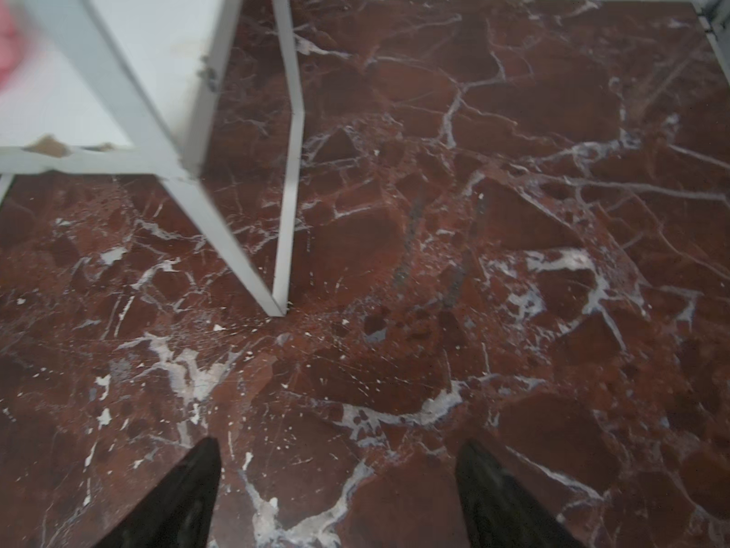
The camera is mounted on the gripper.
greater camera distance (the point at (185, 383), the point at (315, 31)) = point at (315, 31)
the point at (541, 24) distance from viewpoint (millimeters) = 376
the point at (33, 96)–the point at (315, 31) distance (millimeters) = 350
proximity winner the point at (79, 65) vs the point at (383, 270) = point at (79, 65)
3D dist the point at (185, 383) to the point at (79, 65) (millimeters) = 205
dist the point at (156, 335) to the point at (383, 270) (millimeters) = 184
